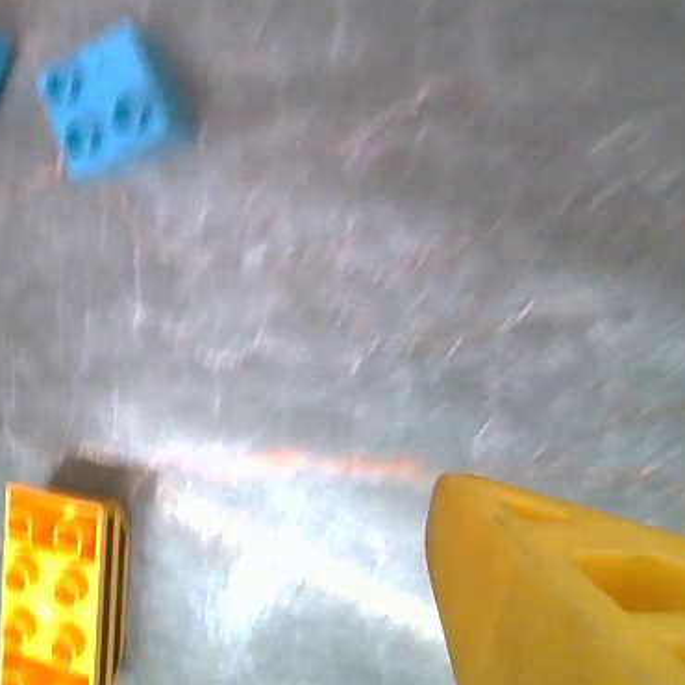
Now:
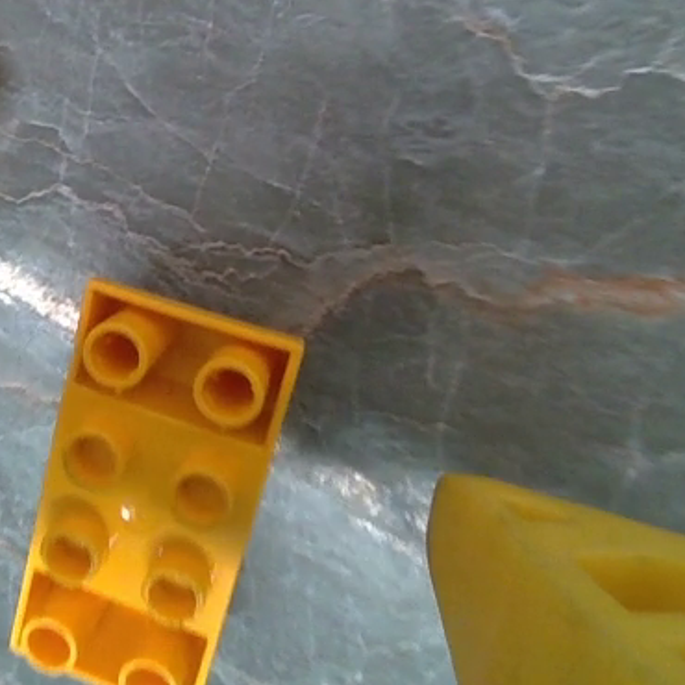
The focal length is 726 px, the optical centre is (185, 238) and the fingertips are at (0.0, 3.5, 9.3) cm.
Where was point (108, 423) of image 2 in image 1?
[20, 561]
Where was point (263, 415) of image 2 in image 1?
[91, 549]
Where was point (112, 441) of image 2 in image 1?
[20, 570]
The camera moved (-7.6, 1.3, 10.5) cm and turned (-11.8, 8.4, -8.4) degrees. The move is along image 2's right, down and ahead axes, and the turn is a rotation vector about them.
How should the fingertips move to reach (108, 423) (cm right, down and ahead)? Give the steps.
Same point in image 1: (20, 561)
Lens distortion: small
With the camera's turn undone = (20, 561) rotated by (11.8, -8.4, 8.4) degrees = (-117, 372)
Parallax in x = -117 - 108 = -225 px
Pixels from centre = -117 - 185 = -302 px
Depth = (focal length × move right - pixels from centre × move ahead) / parallax = (726 × (-7.6) - (-302) × 10.5) / (-225) = (-5517.6 - (-3171)) / (-225) = -2346.6 / (-225) = 10.4 cm
Right of the camera = (x - centre x) × depth / focal length = (108 - 185) × 10.4 / 726 = -1.1 cm
Down from the camera = (y - centre y) × depth / focal length = (423 - 238) × 10.4 / 726 = 2.7 cm
From the fingertips = (right, down, depth) - fingertips = (-1.1, 2.7, 10.4) - (0.0, 3.5, 9.3) = (-1.1, -0.8, 1.1) cm
Between the fingers? maybe
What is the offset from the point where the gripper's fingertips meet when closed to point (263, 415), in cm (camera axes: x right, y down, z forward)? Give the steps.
Same point in image 1: (91, 549)
Lens distortion: small
With the camera's turn undone = (91, 549) rotated by (11.8, -8.4, 8.4) degrees = (-44, 368)
Parallax in x = -44 - 263 = -307 px
Pixels from centre = -44 - 185 = -229 px
Depth = (focal length × move right - pixels from centre × move ahead) / parallax = (726 × (-7.6) - (-229) × 10.5) / (-307) = (-5517.6 - (-2404.5)) / (-307) = -3113.1 / (-307) = 10.1 cm
Right of the camera = (x - centre x) × depth / focal length = (263 - 185) × 10.1 / 726 = 1.1 cm
Down from the camera = (y - centre y) × depth / focal length = (415 - 238) × 10.1 / 726 = 2.5 cm
From the fingertips = (right, down, depth) - fingertips = (1.1, 2.5, 10.1) - (0.0, 3.5, 9.3) = (1.1, -1.0, 0.8) cm
Between the fingers? maybe
